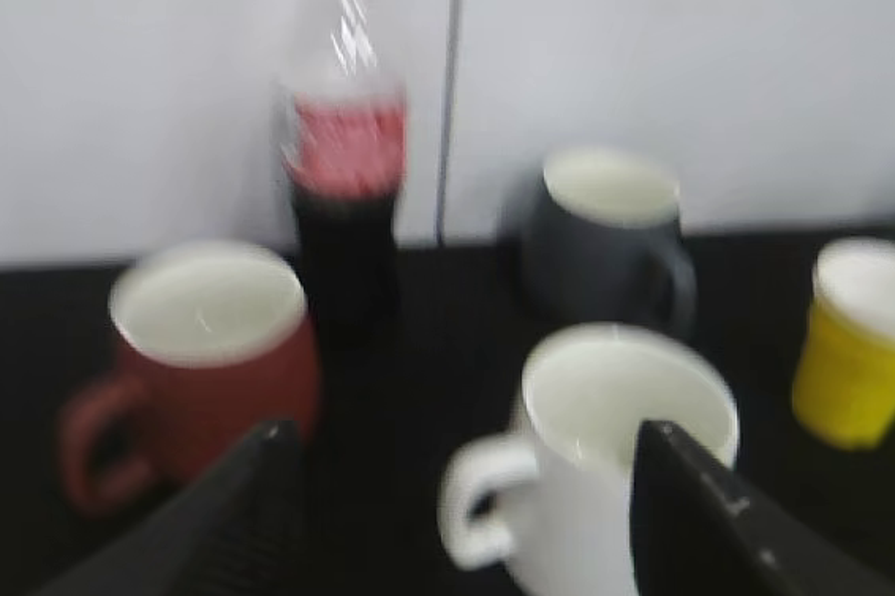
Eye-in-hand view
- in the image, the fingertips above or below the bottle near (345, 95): Below
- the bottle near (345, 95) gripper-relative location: Left: 1.9 inches, up: 0.8 inches and forward: 9.7 inches
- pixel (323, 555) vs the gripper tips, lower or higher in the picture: Lower
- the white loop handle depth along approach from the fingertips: 5.1 inches
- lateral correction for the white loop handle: Right
